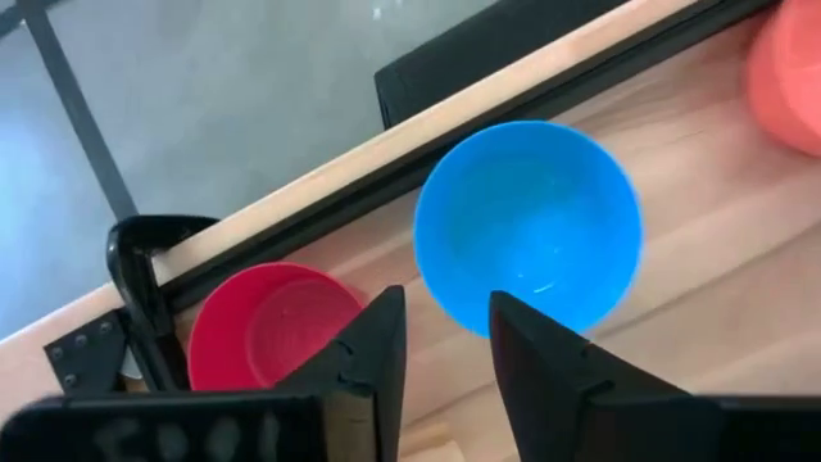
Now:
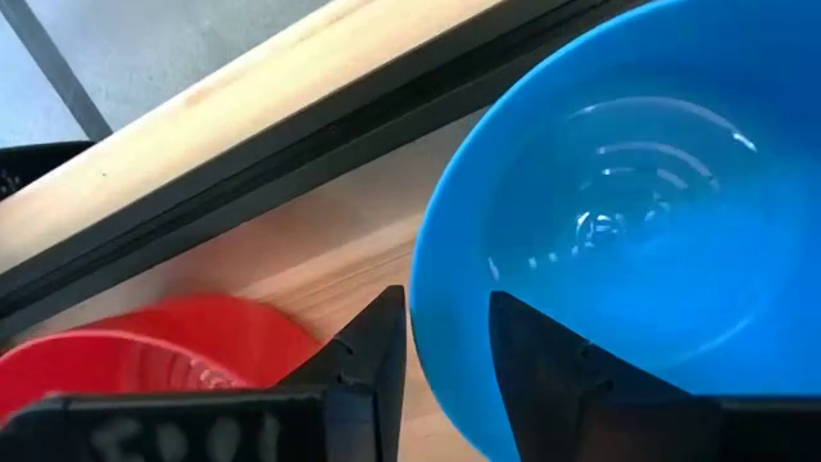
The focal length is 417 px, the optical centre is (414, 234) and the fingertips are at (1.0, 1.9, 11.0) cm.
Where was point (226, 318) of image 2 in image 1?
[320, 286]
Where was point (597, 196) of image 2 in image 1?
[496, 214]
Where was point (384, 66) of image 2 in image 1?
[391, 161]
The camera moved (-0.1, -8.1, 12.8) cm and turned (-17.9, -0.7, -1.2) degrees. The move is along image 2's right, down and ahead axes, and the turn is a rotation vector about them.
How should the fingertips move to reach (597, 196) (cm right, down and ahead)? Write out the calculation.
Match in image 1: (496, 214)
Lens distortion: small
Corrected for the turn = (496, 214) rotated by (17.9, 0.7, 1.2) degrees = (509, 79)
Disparity in y = 79 − 196 = -117 px
Pixels from centre = 79 − 234 = -155 px
Depth = (focal length × move down − pixels from centre × move ahead) / disparity = (417 × (-8.1) − (-155) × 12.8) / (-117) = (-3377.7 − (-1984)) / (-117) = -1393.7 / (-117) = 11.9 cm
Right of the camera = (x − centre x) × depth / focal length = (597 − 414) × 11.9 / 417 = 5.2 cm
Down from the camera = (y − centre y) × depth / focal length = (196 − 234) × 11.9 / 417 = -1.1 cm
From the fingertips = (right, down, depth) − fingertips = (5.2, -1.1, 11.9) − (1.0, 1.9, 11.0) = (4.2, -3.0, 0.9) cm
Is that point where the fingertips would close? no
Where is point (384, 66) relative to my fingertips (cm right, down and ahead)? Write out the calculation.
Match in image 1: (391, 161)
Lens distortion: small
Corrected for the turn = (391, 161) rotated by (17.9, 0.7, 1.2) degrees = (397, 13)
Disparity in y = 13 − 66 = -53 px
Pixels from centre = 13 − 234 = -221 px
Depth = (focal length × move down − pixels from centre × move ahead) / disparity = (417 × (-8.1) − (-221) × 12.8) / (-53) = (-3377.7 − (-2828.8)) / (-53) = -548.9 / (-53) = 10.4 cm
Right of the camera = (x − centre x) × depth / focal length = (384 − 414) × 10.4 / 417 = -0.7 cm
Down from the camera = (y − centre y) × depth / focal length = (66 − 234) × 10.4 / 417 = -4.2 cm
From the fingertips = (right, down, depth) − fingertips = (-0.7, -4.2, 10.4) − (1.0, 1.9, 11.0) = (-1.7, -6.1, -0.6) cm
Is that point where the fingertips would close? no
